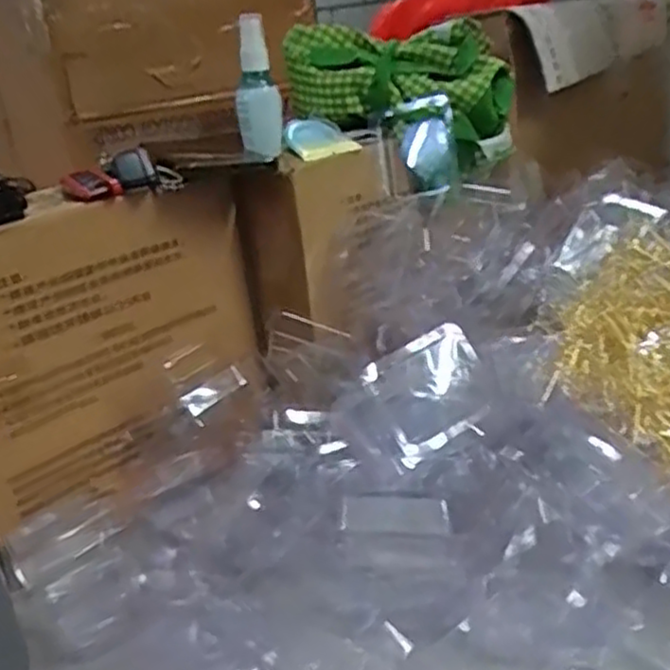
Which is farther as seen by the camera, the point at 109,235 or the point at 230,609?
the point at 109,235

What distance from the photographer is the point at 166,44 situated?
2.885 ft

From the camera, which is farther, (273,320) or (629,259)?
(273,320)

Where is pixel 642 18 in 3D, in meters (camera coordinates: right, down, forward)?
(0.359, -0.370, 0.866)

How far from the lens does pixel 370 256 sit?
0.686 m

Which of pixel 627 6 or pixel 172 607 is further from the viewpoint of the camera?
pixel 627 6

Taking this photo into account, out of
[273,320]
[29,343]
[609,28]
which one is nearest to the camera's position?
[29,343]

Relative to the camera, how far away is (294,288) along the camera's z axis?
66.1cm

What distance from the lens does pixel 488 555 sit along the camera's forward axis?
0.500m

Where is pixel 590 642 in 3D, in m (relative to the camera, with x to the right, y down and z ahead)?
(0.159, 0.192, 0.462)

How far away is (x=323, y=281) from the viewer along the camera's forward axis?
2.173ft

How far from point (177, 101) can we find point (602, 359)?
1.876 ft

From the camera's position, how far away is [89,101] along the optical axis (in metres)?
0.934

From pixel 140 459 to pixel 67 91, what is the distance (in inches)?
20.11

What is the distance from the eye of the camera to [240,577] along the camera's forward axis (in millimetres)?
532

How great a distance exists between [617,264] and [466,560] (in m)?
0.225

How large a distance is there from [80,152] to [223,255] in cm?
34.5

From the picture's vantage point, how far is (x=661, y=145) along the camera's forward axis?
3.334ft

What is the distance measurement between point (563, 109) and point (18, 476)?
0.650 m

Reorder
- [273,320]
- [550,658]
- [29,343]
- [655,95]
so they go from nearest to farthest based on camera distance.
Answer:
[550,658], [29,343], [273,320], [655,95]

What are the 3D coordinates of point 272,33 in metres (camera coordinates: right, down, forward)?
(-0.075, -0.360, 0.882)

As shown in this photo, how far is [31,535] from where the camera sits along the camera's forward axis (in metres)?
0.560

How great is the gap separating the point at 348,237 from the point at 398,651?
35.5 centimetres
